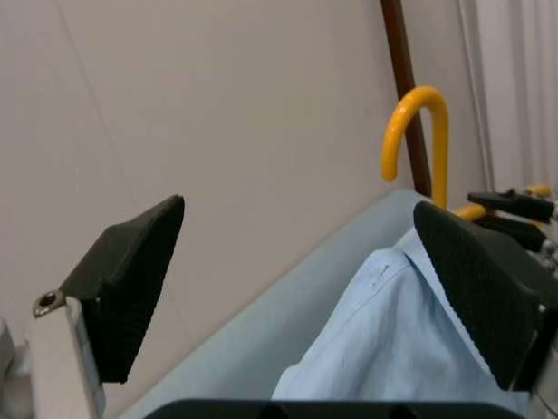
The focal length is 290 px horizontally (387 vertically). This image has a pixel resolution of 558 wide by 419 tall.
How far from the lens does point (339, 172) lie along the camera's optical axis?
77.7cm

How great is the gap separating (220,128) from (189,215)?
152 mm

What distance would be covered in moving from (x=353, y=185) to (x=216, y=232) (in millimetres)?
387

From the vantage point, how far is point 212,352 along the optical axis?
0.610 meters

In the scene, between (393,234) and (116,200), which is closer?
(116,200)

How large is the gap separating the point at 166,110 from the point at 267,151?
0.227 metres

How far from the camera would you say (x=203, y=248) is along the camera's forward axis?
628 mm

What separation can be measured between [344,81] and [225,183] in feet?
1.223

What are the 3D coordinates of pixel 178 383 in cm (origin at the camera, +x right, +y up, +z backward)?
(-20.0, -26.0, -57.9)

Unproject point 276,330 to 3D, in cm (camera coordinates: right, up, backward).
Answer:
(-0.5, -19.5, -63.0)

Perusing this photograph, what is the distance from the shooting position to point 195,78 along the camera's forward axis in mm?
582

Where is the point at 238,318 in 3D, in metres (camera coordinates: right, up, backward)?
(-0.090, -0.183, -0.653)

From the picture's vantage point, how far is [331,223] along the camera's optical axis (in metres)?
0.780

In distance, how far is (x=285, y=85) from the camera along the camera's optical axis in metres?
0.679

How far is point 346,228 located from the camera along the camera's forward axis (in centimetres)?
78.3

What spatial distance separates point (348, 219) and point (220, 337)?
40.7cm

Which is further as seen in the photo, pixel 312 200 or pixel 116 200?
pixel 312 200

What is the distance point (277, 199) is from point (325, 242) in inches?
6.45

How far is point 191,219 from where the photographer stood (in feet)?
2.011

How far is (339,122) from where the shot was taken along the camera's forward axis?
76.2 centimetres
